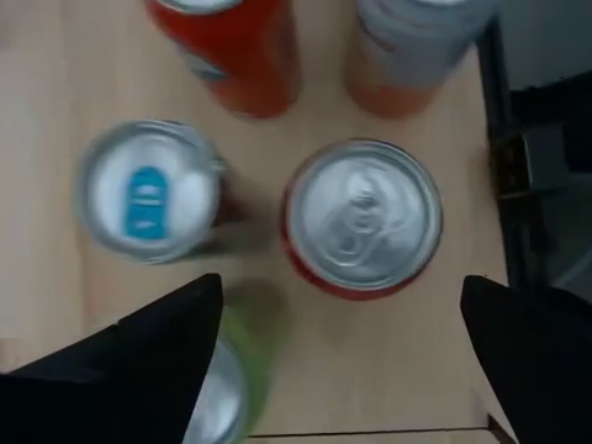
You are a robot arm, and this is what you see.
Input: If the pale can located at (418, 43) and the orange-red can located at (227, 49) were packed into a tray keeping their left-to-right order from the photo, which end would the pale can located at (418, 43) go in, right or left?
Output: Right
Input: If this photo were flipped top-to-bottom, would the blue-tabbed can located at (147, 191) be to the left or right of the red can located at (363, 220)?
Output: Left
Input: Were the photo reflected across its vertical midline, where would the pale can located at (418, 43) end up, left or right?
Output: Left
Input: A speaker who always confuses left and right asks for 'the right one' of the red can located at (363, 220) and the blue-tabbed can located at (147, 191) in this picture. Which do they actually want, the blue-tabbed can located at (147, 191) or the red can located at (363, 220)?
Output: The blue-tabbed can
